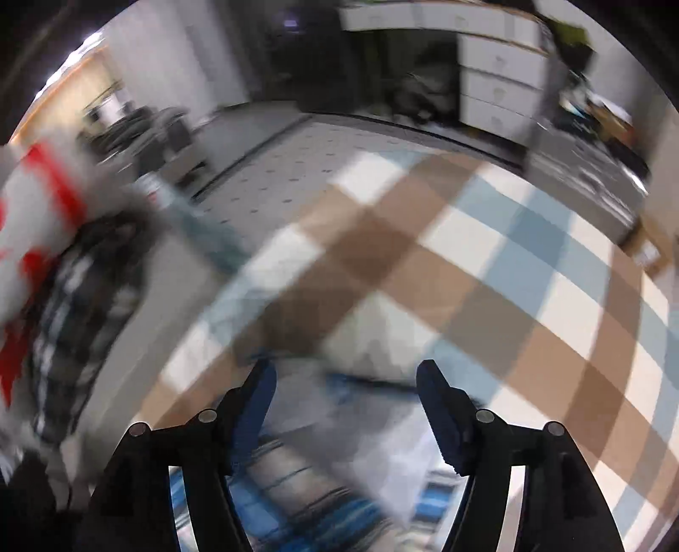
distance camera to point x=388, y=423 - 16cm
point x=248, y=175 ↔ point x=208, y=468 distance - 138cm
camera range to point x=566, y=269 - 19cm
